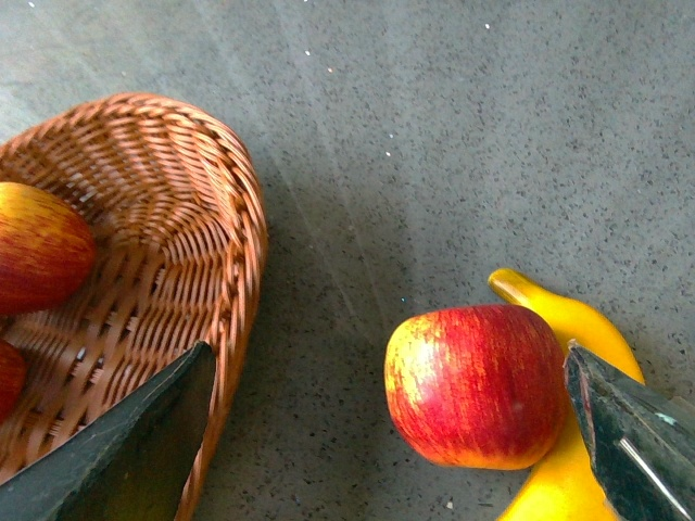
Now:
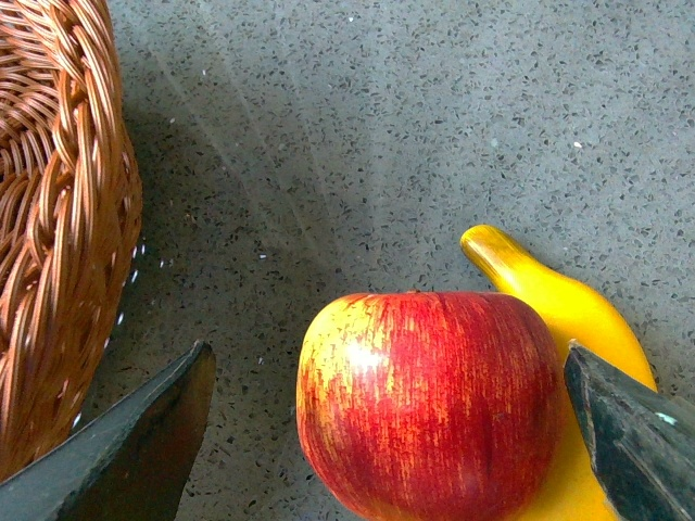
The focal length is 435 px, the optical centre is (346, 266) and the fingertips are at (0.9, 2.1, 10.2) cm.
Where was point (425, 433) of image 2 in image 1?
[472, 383]
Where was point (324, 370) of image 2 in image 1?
[405, 358]
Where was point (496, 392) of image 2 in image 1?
[513, 356]
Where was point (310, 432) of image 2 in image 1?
[399, 400]
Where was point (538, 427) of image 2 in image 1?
[543, 379]
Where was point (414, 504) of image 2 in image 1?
[471, 431]
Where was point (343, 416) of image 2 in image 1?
[421, 382]
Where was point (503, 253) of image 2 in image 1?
[519, 286]
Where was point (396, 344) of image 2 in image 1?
[449, 333]
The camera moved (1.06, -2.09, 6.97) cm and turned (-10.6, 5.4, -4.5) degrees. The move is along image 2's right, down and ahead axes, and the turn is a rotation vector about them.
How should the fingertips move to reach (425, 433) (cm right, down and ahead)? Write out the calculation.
In image 1: (472, 383)
Lens distortion: small
With the camera's turn undone = (472, 383) rotated by (10.6, -5.4, 4.5) degrees = (419, 306)
Shift in y = 306 - 433 = -127 px
Pixels from centre = 306 - 266 = 40 px
Depth = (focal length * move down - pixels from centre * move ahead) / shift = (435 * (-2.09) - 40 * 6.97) / (-127) = (-909.15 - 278.8) / (-127) = -1187.95 / (-127) = 9.4 cm
Right of the camera = (x - centre x) * depth / focal length = (425 - 346) * 9.4 / 435 = 1.7 cm
Down from the camera = (y - centre y) * depth / focal length = (433 - 266) * 9.4 / 435 = 3.6 cm
Offset = (right, down, depth) - fingertips = (1.7, 3.6, 9.4) - (0.9, 2.1, 10.2) = (0.8, 1.5, -0.8) cm
Between the fingers? yes
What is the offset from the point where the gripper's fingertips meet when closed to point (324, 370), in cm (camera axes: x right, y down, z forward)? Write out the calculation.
In image 1: (405, 358)
Lens distortion: small
With the camera's turn undone = (405, 358) rotated by (10.6, -5.4, 4.5) degrees = (359, 278)
Shift in y = 278 - 370 = -92 px
Pixels from centre = 278 - 266 = 12 px
Depth = (focal length * move down - pixels from centre * move ahead) / shift = (435 * (-2.09) - 12 * 6.97) / (-92) = (-909.15 - 83.64) / (-92) = -992.79 / (-92) = 10.8 cm
Right of the camera = (x - centre x) * depth / focal length = (324 - 346) * 10.8 / 435 = -0.5 cm
Down from the camera = (y - centre y) * depth / focal length = (370 - 266) * 10.8 / 435 = 2.6 cm
Offset = (right, down, depth) - fingertips = (-0.5, 2.6, 10.8) - (0.9, 2.1, 10.2) = (-1.4, 0.5, 0.6) cm
Between the fingers? yes
